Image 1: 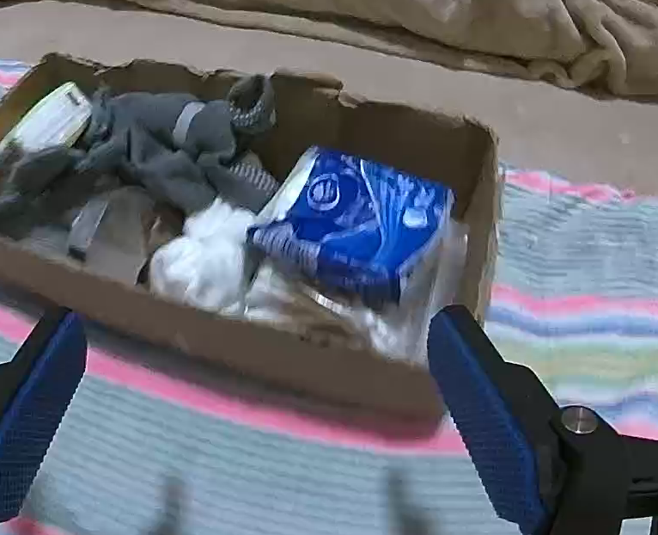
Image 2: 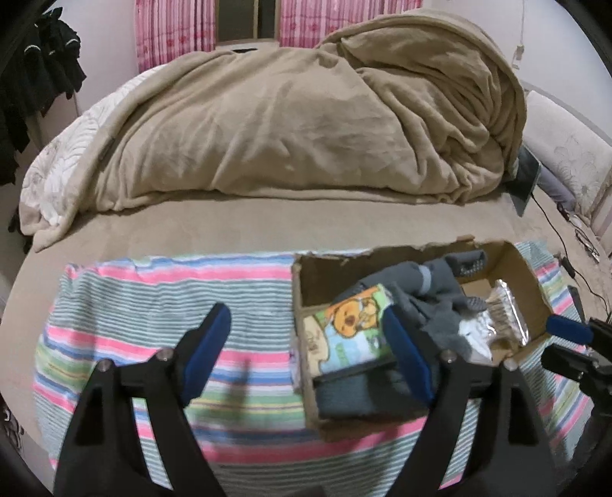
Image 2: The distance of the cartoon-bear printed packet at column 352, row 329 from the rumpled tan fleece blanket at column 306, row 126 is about 28.4 centimeters.
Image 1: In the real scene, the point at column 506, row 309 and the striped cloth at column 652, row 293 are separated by 10.0 centimeters, point to point.
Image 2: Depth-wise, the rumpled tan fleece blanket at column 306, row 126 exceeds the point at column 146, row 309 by 11.1 centimeters.
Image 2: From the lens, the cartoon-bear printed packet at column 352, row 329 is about 13.1 centimeters away.
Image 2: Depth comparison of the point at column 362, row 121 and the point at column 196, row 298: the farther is the point at column 362, row 121.
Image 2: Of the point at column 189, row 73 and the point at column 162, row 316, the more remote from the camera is the point at column 189, row 73.
